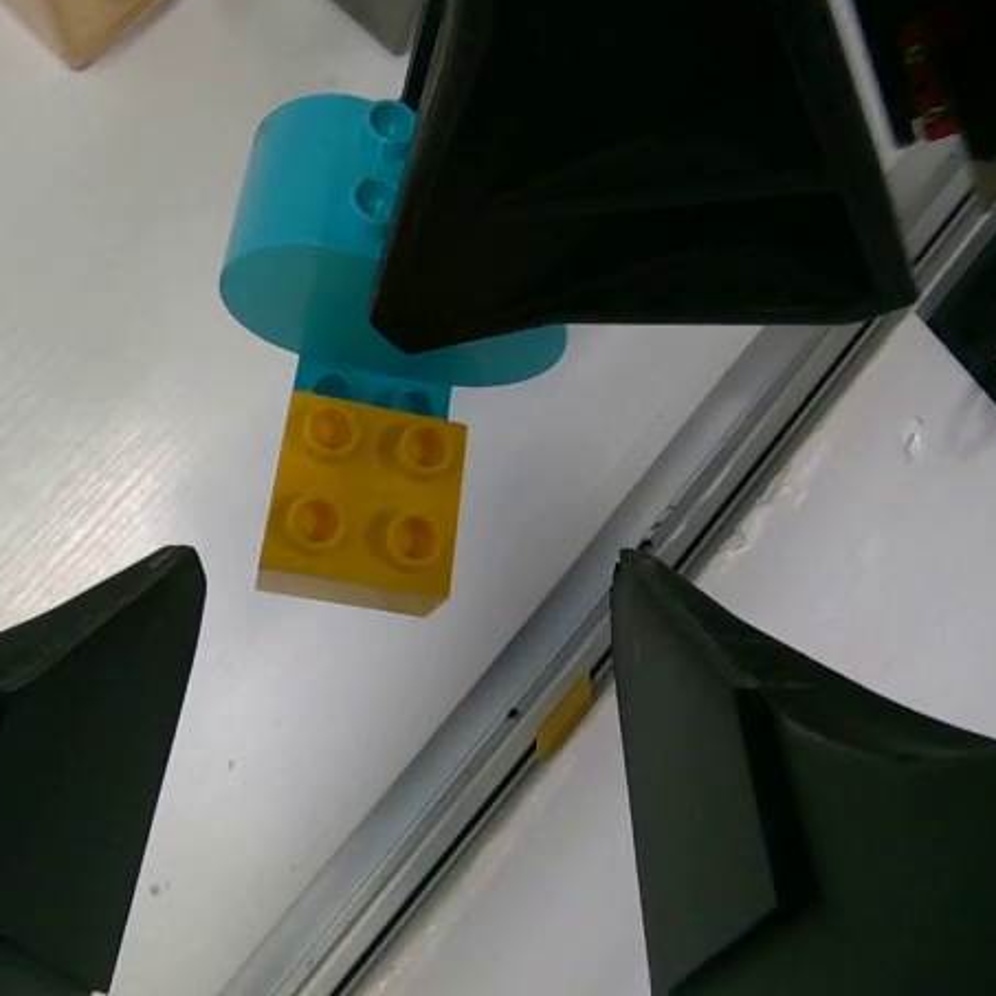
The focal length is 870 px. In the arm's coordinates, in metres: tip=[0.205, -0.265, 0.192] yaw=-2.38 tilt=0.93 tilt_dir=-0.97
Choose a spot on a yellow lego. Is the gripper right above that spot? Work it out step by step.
Yellow lego: at (368, 495)
Going straight down, the gripper lands at: (387, 572)
Error right in the picture ≈ -0.004 m
Error up in the picture ≈ 0.013 m
Picture right, in the arm's axes = (cos(yaw), sin(yaw)) = (cos(-2.38), sin(-2.38)) = (-0.724, -0.690)
Picture up, in the arm's axes = (-sin(yaw), cos(yaw)) = (0.690, -0.724)
Move = error right × picture right + error up × picture up = -0.004 × (-0.724, -0.690) + 0.013 × (0.690, -0.724) = (0.012, -0.007) m
New position = tip + move = (0.205, -0.265) + (0.012, -0.007) = (0.217, -0.272) m
Distance to move = √(0.012² + (-0.007)²) = 0.014 m
Lined up (within 0.02 m)? 0.014 < 0.02, so yes
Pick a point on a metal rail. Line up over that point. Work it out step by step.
Metal rail: at (555, 667)
Going straight down, the gripper lands at: (387, 572)
Error right in the picture ≈ 0.101 m
Error up in the picture ≈ -0.055 m
Picture right, in the arm's axes = (cos(yaw), sin(yaw)) = (cos(-2.38), sin(-2.38)) = (-0.724, -0.690)
Picture up, in the arm's axes = (-sin(yaw), cos(yaw)) = (0.690, -0.724)
Move = error right × picture right + error up × picture up = 0.101 × (-0.724, -0.690) + (-0.055) × (0.690, -0.724) = (-0.111, -0.030) m
New position = tip + move = (0.205, -0.265) + (-0.111, -0.030) = (0.094, -0.295) m
Distance to move = √((-0.111)² + (-0.030)²) = 0.115 m
Lined up to begin with (within 0.02 m)? 0.115 ≥ 0.02, so no
